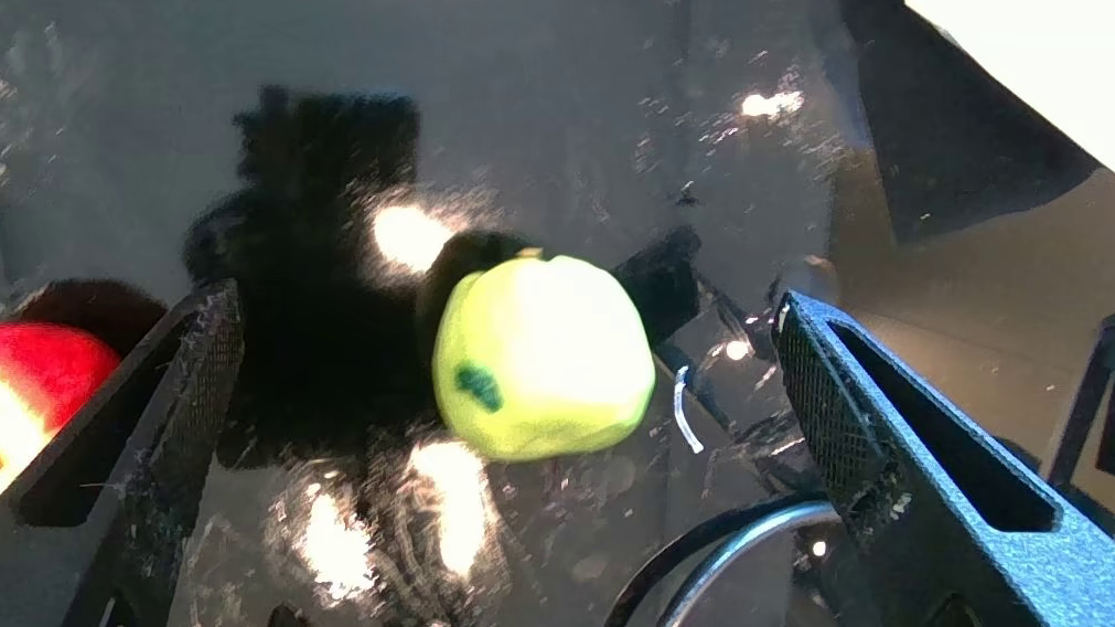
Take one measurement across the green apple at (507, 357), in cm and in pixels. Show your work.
True span ≈ 3.3 cm
Edges: (431, 369), (647, 336)
Span in pixels = √((647 - 431)² + (369 - 336)²) = 219 px
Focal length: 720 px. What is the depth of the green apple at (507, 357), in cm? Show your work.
Depth = focal length × true span / span in pixels = 720 × 3.3 / 219 = 10.8 cm
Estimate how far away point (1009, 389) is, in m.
0.157
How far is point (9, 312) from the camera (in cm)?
12.0
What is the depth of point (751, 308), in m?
0.142
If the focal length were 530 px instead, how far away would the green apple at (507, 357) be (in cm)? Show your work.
Depth = focal length × true span / span in pixels = 530 × 3.3 / 219 = 8.0 cm
